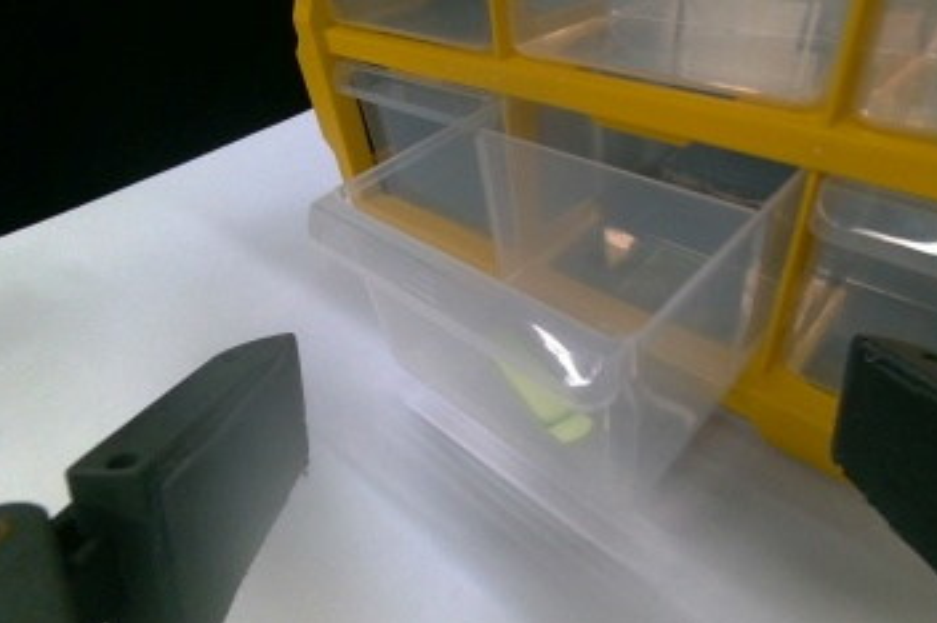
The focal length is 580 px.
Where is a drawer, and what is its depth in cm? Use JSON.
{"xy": [584, 347], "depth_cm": 12.6}
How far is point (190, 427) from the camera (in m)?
0.07
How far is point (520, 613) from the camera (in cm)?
18.0
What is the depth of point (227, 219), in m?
0.39
